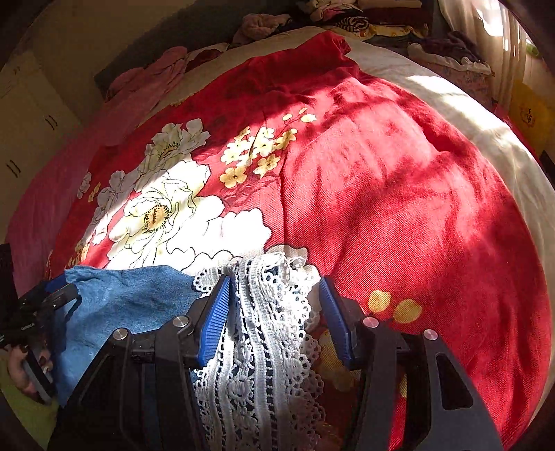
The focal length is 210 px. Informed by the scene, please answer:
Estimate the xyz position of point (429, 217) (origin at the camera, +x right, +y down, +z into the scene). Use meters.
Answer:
(0.093, -0.007, 0.105)

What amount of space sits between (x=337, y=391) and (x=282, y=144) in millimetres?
203

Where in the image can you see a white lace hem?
(267, 329)

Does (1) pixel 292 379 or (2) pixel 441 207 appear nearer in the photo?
(1) pixel 292 379

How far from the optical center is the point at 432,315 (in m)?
0.080

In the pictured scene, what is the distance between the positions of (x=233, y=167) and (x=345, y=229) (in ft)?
0.453

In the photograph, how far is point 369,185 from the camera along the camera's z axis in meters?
0.128

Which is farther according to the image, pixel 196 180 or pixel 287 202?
pixel 196 180

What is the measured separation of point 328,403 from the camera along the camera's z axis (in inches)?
3.03

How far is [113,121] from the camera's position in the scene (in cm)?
56.4

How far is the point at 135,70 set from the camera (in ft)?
2.790

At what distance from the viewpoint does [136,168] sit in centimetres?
30.1

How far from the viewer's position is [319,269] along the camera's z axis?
0.117 m

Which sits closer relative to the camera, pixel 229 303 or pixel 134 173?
pixel 229 303

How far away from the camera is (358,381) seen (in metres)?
0.079

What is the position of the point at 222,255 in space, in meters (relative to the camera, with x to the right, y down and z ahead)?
(-0.036, 0.019, 0.142)

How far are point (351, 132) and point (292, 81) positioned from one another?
202 mm

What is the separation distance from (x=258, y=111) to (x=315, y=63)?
0.485ft
